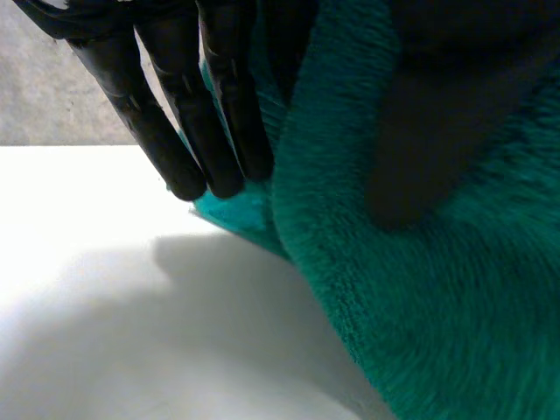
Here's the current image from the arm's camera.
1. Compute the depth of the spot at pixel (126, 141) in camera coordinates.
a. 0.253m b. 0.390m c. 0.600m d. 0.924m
c
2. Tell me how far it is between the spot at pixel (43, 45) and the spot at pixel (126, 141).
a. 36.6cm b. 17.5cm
b
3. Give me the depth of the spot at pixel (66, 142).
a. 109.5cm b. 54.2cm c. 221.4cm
b
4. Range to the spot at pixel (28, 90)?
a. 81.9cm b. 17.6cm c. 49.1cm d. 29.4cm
c
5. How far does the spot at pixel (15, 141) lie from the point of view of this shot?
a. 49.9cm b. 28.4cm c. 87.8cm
a
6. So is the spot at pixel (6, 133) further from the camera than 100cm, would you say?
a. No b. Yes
a
